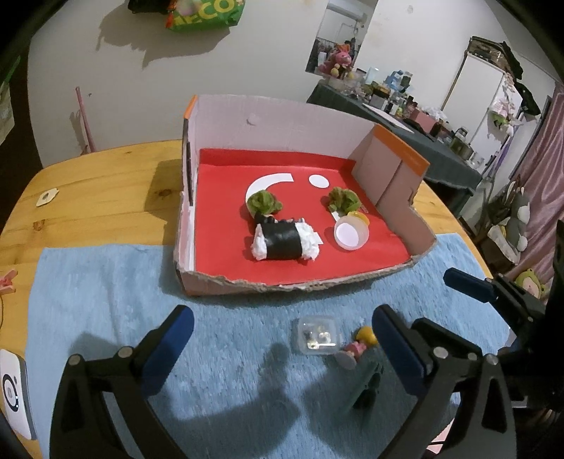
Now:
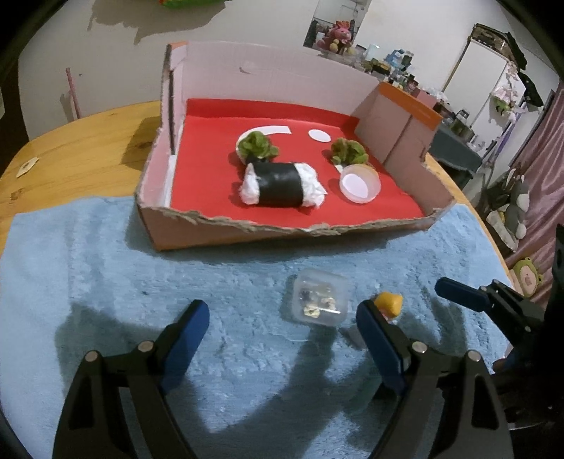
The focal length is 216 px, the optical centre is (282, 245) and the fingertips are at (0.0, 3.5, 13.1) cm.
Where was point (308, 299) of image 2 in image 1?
[309, 338]
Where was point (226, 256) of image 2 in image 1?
[242, 302]
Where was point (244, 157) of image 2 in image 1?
[253, 214]
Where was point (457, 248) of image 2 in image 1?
[441, 280]
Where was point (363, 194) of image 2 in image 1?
[354, 243]
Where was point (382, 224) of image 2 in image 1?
[367, 275]
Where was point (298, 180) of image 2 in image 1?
[298, 238]
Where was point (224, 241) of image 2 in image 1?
[241, 292]
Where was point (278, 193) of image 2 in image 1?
[281, 250]
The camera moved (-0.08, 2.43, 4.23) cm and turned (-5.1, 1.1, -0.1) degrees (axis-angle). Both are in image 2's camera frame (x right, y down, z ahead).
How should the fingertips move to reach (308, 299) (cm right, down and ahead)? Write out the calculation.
Match in image 1: (309, 338)
Lens distortion: too large to triangulate
Estimated depth ≈ 13.2 cm
Right of the camera = (x − centre x) × depth ÷ focal length = (308 − 282) × 13.2 ÷ 216 = 1.6 cm
Down from the camera = (y − centre y) × depth ÷ focal length = (299 − 245) × 13.2 ÷ 216 = 3.3 cm
From the fingertips = (right, down, depth) − fingertips = (1.6, 3.3, 13.2) − (0.0, 3.5, 13.1) = (1.6, -0.2, 0.1) cm
Would the fingertips close on that exact spot? yes
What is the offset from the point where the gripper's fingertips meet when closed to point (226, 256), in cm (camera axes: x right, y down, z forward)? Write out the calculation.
Match in image 1: (242, 302)
Lens distortion: small
Without the rotation = (242, 302) rotated by (5.1, -1.1, 0.1) degrees = (238, 282)
Disparity in y = 282 − 256 = 26 px
Pixels from centre = 282 − 245 = 37 px
Depth = (focal length × move down − pixels from centre × move ahead) ÷ disparity = (216 × 2.43 − 37 × 4.23) ÷ 26 = (524.88 − 156.51) ÷ 26 = 368.37 ÷ 26 = 14.2 cm
Right of the camera = (x − centre x) × depth ÷ focal length = (226 − 282) × 14.2 ÷ 216 = -3.7 cm
Down from the camera = (y − centre y) × depth ÷ focal length = (256 − 245) × 14.2 ÷ 216 = 0.7 cm
From the fingertips = (right, down, depth) − fingertips = (-3.7, 0.7, 14.2) − (0.0, 3.5, 13.1) = (-3.7, -2.8, 1.1) cm
Would the fingertips close on that exact spot? no
